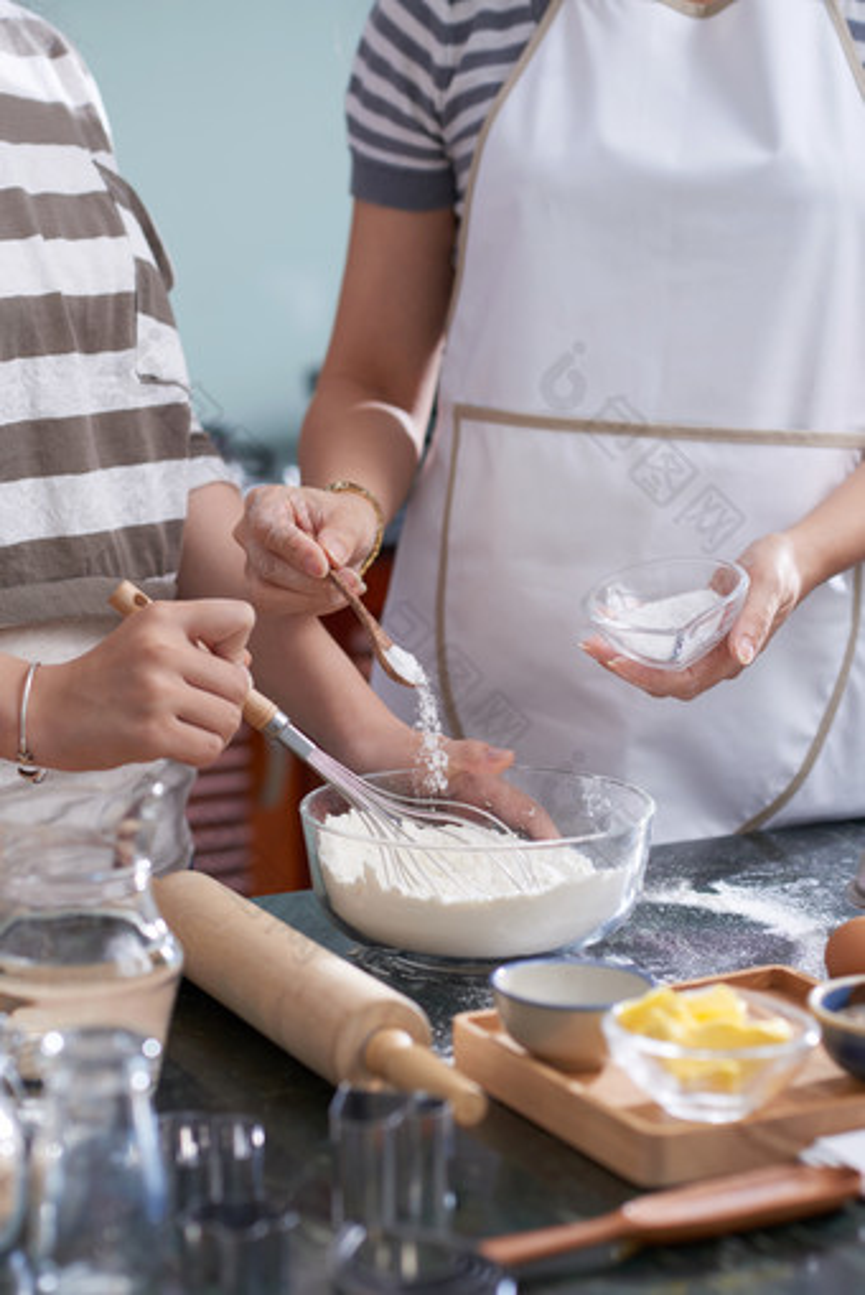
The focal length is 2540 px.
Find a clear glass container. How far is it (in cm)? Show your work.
Pixel: (97, 1169)
Opposite edges: (95, 1026), (100, 1293)
Apparent span = √((100 − 95)² + (1293 − 1026)²) = 267 px
True span ≈ 11.1 cm
Distance = focal length × true span / apparent span = 2540 × 11.1 / 267 = 105.6 cm
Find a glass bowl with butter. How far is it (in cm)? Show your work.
Pixel: (711, 1049)
Opposite edges: (609, 1046), (810, 1049)
Apparent span = √((810 − 609)² + (1049 − 1046)²) = 201 px
True span ≈ 9.3 cm
Distance = focal length × true span / apparent span = 2540 × 9.3 / 201 = 117.5 cm
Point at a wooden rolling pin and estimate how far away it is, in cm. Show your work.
Pixel: (306, 996)
Opposite edges: (153, 891), (484, 1113)
Apparent span = √((484 − 153)² + (1113 − 891)²) = 399 px
True span ≈ 20.1 cm
Distance = focal length × true span / apparent span = 2540 × 20.1 / 399 = 128.0 cm
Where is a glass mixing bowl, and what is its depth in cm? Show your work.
Pixel: (484, 871)
Opposite edges: (314, 881), (644, 861)
Apparent span = √((644 − 314)² + (881 − 861)²) = 331 px
True span ≈ 18.4 cm
Distance = focal length × true span / apparent span = 2540 × 18.4 / 331 = 141.2 cm
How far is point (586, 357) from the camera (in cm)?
184.2
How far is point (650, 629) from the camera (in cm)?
167.0
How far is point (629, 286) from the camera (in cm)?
181.9
